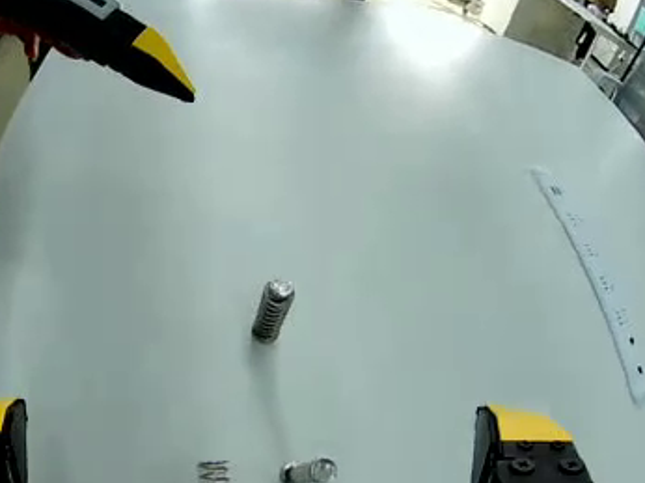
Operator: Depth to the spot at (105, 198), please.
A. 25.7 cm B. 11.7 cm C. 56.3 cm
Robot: A
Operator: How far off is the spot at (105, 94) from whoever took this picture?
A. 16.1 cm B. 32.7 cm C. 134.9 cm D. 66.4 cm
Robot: B
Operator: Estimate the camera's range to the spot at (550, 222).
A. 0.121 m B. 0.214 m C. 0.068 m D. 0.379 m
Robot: D
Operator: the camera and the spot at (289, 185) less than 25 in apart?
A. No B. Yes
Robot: B
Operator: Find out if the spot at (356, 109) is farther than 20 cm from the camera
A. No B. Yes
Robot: B
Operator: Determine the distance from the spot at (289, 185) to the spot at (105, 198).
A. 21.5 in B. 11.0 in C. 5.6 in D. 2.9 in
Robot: C
